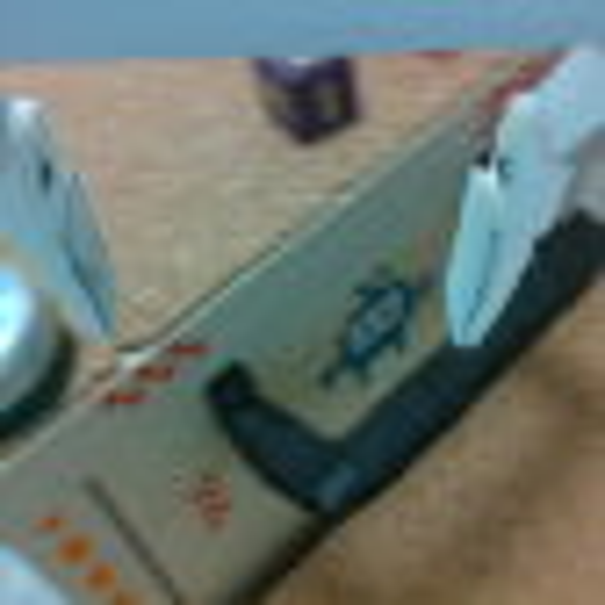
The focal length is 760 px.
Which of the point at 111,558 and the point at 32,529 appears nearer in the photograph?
the point at 32,529

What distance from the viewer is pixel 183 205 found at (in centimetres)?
34.2

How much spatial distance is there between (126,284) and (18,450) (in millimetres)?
79

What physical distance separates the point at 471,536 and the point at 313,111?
0.873ft

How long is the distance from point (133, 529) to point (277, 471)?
7.8cm

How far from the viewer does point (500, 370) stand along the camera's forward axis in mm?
349

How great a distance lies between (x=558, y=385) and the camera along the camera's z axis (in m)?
0.497

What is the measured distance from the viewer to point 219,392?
335mm

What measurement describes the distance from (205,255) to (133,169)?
0.076 meters

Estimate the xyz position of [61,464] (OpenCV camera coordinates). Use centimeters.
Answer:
(-9.4, 6.1, 29.0)

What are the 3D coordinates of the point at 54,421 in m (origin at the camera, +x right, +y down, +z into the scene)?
(-0.093, 0.043, 0.276)

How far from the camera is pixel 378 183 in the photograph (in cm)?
34.7

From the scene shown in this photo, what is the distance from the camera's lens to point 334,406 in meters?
0.430

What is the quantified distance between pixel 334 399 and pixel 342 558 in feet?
0.333

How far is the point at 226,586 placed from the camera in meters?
0.445

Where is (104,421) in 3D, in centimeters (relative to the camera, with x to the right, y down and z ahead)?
(-8.0, 4.6, 29.4)

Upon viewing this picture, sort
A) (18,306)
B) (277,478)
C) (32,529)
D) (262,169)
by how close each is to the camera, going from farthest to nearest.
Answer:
(262,169)
(277,478)
(32,529)
(18,306)

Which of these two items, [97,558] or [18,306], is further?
[97,558]

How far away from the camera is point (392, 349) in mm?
445

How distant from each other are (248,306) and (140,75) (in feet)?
0.568

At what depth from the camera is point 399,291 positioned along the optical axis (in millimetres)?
416

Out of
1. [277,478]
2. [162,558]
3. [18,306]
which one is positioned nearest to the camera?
[18,306]
